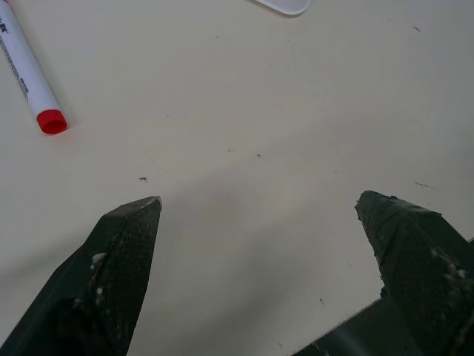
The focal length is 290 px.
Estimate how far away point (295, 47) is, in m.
0.23
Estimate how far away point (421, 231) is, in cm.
7.0
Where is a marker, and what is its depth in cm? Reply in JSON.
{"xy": [40, 98], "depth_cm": 17.1}
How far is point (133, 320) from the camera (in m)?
0.07
